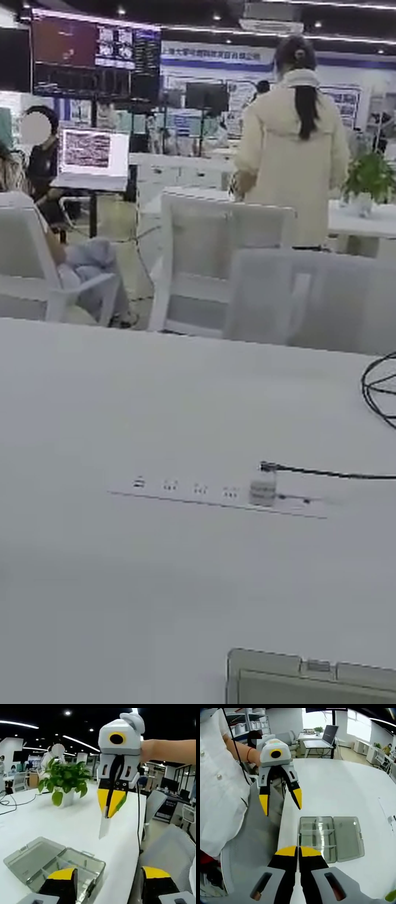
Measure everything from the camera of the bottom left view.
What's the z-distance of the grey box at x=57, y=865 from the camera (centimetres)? 25.8 centimetres.
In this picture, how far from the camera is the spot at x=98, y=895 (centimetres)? Its depth is about 20.4 centimetres.
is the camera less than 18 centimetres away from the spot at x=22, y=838 No.
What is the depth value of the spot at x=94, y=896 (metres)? The camera is 0.201 metres from the spot at x=94, y=896.
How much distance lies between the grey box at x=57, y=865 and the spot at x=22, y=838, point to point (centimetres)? Close to 21.5 centimetres.
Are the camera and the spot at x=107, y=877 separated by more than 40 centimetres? No.
